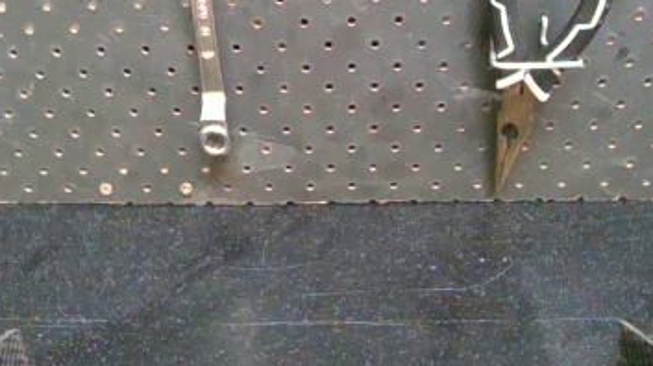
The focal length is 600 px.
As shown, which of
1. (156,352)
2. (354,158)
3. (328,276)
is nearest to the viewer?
(156,352)

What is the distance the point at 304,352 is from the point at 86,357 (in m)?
0.104

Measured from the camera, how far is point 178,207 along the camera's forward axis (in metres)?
0.382

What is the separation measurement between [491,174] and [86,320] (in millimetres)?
245

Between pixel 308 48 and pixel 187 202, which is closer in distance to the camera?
pixel 308 48

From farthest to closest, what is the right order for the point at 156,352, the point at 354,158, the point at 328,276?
the point at 354,158, the point at 328,276, the point at 156,352

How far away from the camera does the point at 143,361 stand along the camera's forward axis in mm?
284

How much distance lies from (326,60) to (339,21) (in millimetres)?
23

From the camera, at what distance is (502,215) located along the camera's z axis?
14.63 inches

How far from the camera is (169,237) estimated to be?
1.179 ft

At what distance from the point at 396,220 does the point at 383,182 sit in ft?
0.083

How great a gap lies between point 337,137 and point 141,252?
13.3 centimetres

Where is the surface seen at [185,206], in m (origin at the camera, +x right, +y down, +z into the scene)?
(-0.091, 0.015, 0.384)

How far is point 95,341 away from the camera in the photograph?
29.5 centimetres

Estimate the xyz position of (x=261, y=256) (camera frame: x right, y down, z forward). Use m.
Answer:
(-0.037, 0.041, 0.344)

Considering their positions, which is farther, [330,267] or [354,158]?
[354,158]

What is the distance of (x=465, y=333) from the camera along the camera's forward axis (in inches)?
11.66

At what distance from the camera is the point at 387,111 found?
0.351 meters

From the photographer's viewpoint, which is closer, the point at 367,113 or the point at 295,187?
the point at 367,113

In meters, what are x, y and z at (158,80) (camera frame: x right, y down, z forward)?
(-0.098, -0.060, 0.340)

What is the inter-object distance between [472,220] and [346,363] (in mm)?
130

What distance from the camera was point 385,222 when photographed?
0.367m

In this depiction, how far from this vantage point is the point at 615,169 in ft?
1.211
